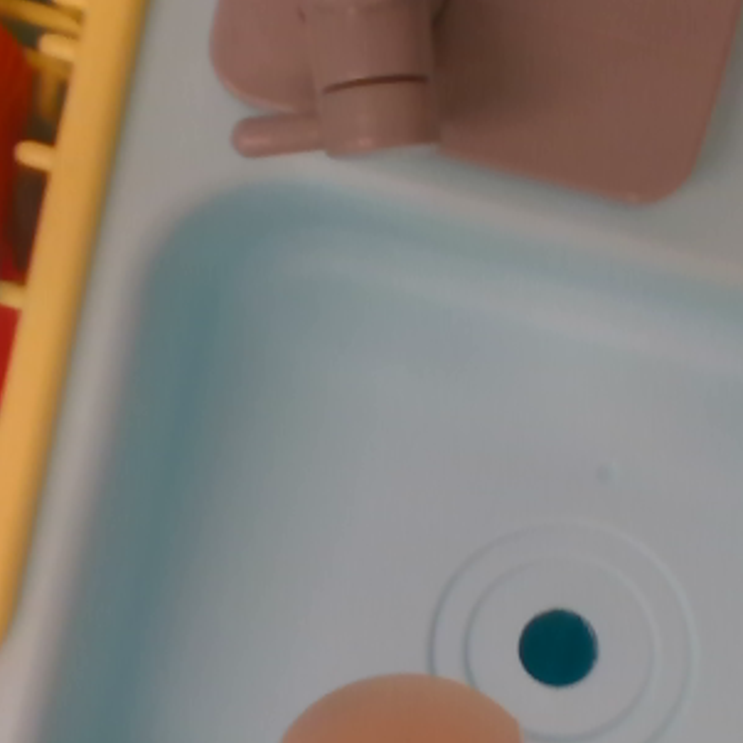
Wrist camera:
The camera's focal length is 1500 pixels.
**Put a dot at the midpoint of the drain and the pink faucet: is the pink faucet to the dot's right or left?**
left

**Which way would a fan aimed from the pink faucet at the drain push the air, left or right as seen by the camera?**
right

